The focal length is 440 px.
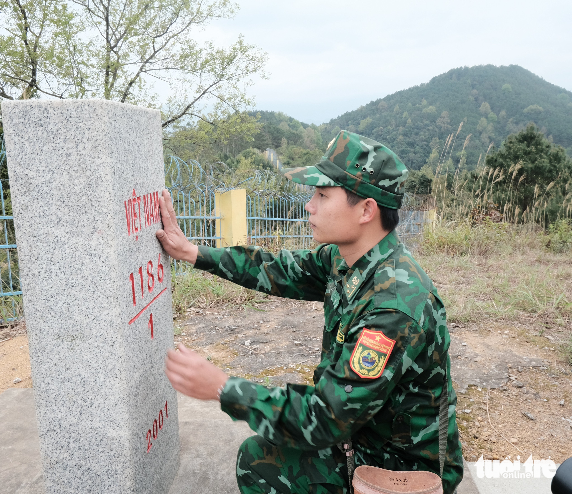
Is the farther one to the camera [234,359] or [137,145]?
[234,359]

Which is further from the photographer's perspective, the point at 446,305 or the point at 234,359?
the point at 446,305

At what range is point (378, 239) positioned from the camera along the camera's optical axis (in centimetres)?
151

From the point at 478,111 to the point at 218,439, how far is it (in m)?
42.4

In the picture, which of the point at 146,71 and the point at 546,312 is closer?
the point at 546,312

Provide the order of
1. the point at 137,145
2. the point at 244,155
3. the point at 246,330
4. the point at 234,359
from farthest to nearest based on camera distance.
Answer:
the point at 244,155
the point at 246,330
the point at 234,359
the point at 137,145

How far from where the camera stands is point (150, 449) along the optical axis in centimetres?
162

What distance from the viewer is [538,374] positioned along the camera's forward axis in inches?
123

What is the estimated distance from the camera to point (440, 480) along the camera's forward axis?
1291mm

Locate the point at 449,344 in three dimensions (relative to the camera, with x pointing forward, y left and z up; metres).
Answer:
(1.41, -0.53, -0.31)

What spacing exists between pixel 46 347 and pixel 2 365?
8.98 ft

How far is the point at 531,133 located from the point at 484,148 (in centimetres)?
499

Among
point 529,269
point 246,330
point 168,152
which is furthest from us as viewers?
point 168,152

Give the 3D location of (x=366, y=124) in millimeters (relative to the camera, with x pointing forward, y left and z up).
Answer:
(32406, -5933, 9085)

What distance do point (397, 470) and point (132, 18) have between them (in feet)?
54.8

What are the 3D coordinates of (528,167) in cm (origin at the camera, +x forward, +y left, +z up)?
(1502, -830, 274)

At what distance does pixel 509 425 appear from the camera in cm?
257

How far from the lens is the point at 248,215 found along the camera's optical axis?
24.3ft

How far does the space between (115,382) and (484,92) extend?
1959 inches

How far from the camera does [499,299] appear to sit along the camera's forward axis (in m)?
4.52

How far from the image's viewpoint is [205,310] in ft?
15.1

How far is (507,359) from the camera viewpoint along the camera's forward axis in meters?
3.34

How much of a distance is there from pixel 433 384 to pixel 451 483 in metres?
0.38
